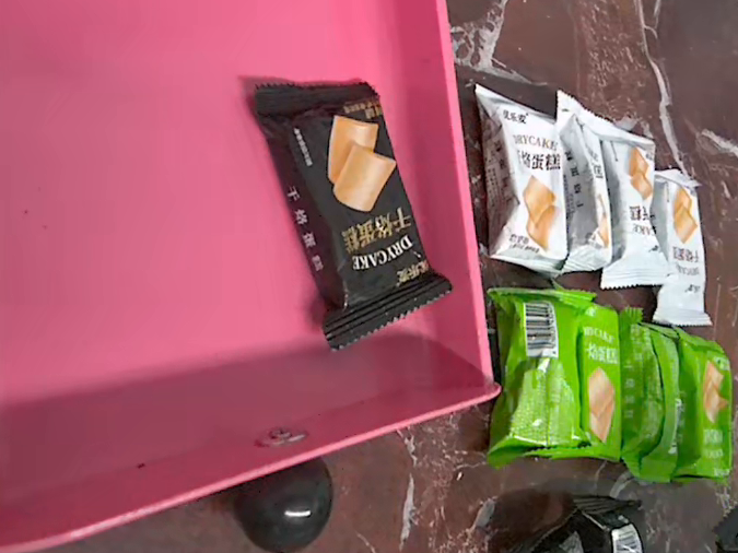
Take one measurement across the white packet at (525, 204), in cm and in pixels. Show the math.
Physical size ≈ 7.3 cm
Edges: (517, 104), (531, 269)
Size in the image = √((531 - 517)² + (269 - 104)²) = 166 px
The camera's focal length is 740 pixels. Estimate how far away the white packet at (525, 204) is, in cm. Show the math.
Depth = focal length · physical size / size in the image = 740 · 7.3 / 166 = 32.5 cm
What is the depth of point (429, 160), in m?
0.282
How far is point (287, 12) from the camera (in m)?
0.268
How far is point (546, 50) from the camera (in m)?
0.404
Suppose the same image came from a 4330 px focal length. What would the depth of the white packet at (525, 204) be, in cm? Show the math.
Depth = focal length · physical size / size in the image = 4330 · 7.3 / 166 = 190.4 cm
